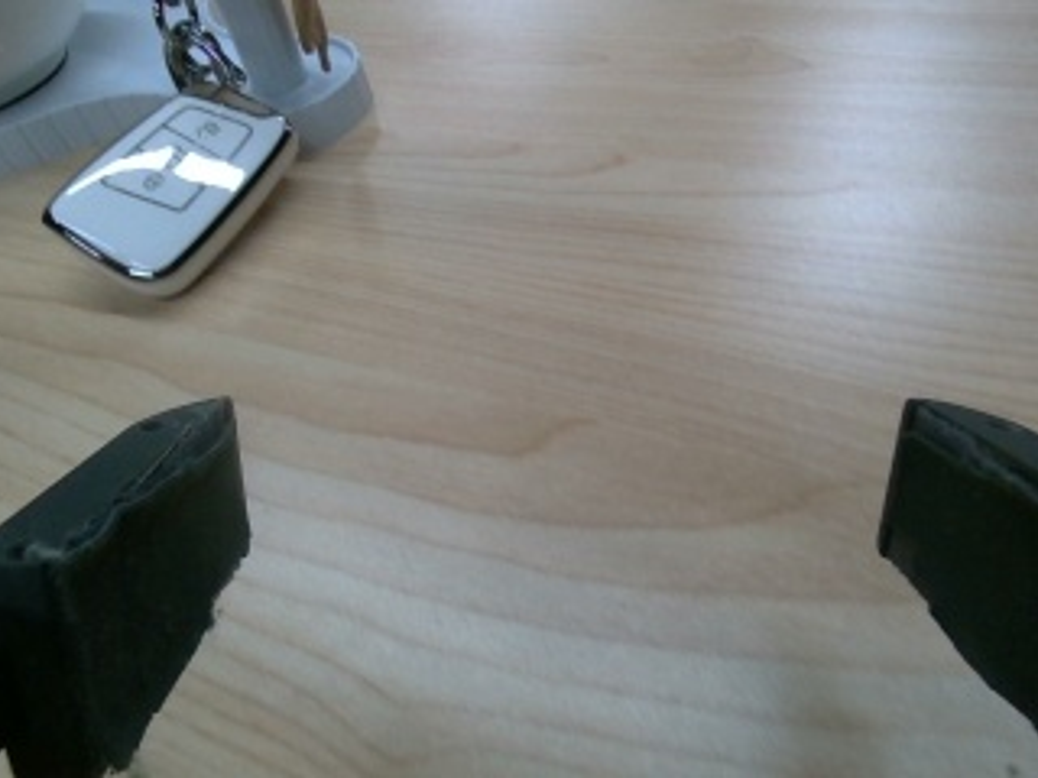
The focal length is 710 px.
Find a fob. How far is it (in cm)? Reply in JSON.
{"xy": [163, 199], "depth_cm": 18.9}
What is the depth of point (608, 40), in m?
0.26
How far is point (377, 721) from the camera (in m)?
0.12
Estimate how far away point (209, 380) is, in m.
0.17
